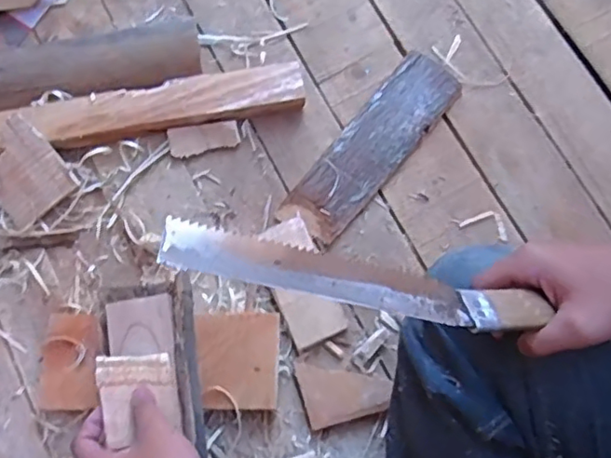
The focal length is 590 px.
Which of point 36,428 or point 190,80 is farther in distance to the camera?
point 190,80

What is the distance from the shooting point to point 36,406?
0.59 meters

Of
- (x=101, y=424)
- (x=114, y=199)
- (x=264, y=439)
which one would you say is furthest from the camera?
(x=114, y=199)

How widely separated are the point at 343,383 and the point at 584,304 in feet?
0.93

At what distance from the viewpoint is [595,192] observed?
64.6 cm

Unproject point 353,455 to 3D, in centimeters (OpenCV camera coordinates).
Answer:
(4.8, 22.7, 58.7)

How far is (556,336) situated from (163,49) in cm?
52.1

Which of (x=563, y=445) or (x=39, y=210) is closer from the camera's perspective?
(x=563, y=445)

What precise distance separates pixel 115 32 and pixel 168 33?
6.9 cm

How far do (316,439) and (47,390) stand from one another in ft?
0.89

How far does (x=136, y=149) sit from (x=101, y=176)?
1.94 inches

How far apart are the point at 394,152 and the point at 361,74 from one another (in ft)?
0.35

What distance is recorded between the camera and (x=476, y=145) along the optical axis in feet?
2.19

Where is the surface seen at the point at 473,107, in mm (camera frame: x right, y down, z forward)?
(195, -141, 676)

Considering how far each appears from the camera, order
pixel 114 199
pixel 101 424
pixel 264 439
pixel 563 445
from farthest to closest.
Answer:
pixel 114 199 > pixel 264 439 > pixel 101 424 > pixel 563 445

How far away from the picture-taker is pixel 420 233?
2.119 feet

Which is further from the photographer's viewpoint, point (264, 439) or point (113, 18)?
point (113, 18)

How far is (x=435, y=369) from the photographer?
44.9 cm

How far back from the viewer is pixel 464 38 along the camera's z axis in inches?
27.13

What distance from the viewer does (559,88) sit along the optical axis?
26.68 inches

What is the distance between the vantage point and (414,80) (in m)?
0.67

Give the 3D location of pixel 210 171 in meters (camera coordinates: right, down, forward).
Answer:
(-0.108, -0.065, 0.667)

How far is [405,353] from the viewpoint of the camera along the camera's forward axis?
47.8cm
